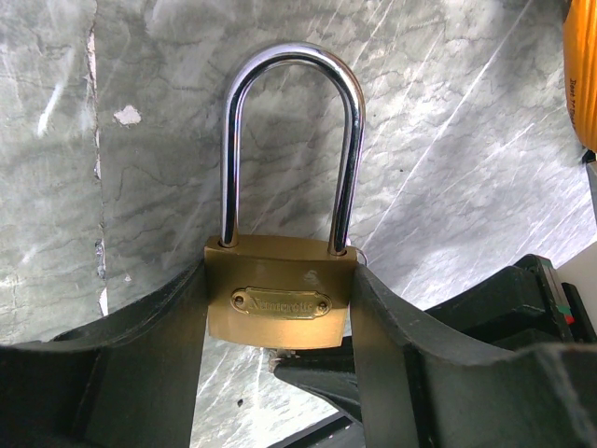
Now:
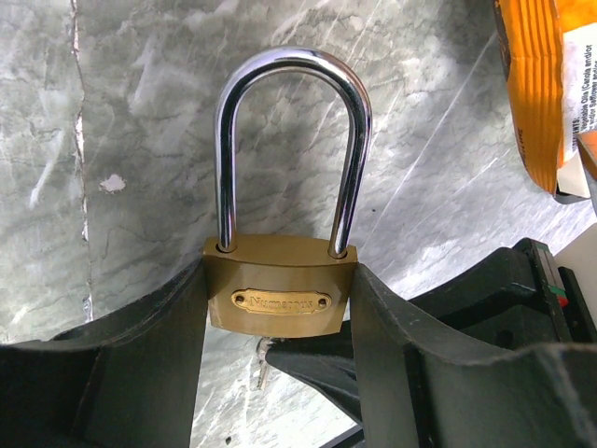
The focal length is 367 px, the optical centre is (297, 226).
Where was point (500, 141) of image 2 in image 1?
[539, 104]
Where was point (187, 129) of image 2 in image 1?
[210, 59]
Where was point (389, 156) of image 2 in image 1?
[422, 110]
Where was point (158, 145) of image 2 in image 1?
[177, 75]
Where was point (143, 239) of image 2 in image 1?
[158, 182]
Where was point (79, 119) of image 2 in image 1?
[91, 35]
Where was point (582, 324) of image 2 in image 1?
moved
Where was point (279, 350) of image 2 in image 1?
hidden
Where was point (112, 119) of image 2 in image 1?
[127, 40]
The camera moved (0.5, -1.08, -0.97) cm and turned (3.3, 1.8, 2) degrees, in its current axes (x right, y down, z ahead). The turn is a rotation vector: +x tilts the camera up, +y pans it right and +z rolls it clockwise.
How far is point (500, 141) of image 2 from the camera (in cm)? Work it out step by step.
Same point in image 1: (539, 104)
Lens distortion: small
Corrected for the turn = (539, 104) rotated by (-3.3, -1.8, -2) degrees = (515, 121)
Disparity in y = 121 − 141 = -20 px
Pixels from centre = 121 − 226 = -105 px
Depth = (focal length × move down − pixels from centre × move ahead) / disparity = (367 × (-1.08) − (-105) × (-0.97)) / (-20) = (-396.36 − 101.85) / (-20) = -498.21 / (-20) = 24.9 cm
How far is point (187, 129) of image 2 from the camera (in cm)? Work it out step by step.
Same point in image 1: (210, 59)
Lens distortion: small
Corrected for the turn = (210, 59) rotated by (-3.3, -1.8, -2) degrees = (195, 86)
Disparity in y = 86 − 129 = -43 px
Pixels from centre = 86 − 226 = -140 px
Depth = (focal length × move down − pixels from centre × move ahead) / disparity = (367 × (-1.08) − (-140) × (-0.97)) / (-43) = (-396.36 − 135.8) / (-43) = -532.16 / (-43) = 12.4 cm
